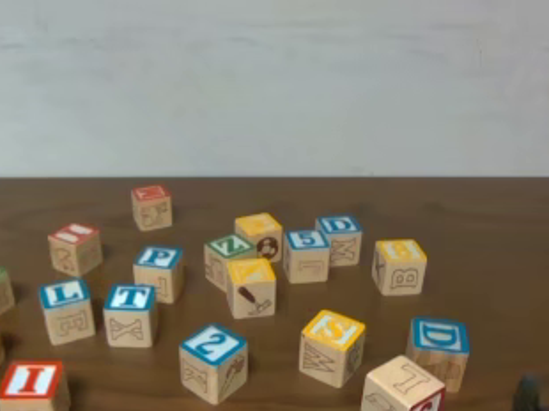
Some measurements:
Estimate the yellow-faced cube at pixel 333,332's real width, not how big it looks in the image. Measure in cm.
3.8 centimetres
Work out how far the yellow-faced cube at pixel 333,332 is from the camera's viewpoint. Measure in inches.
13.6 inches
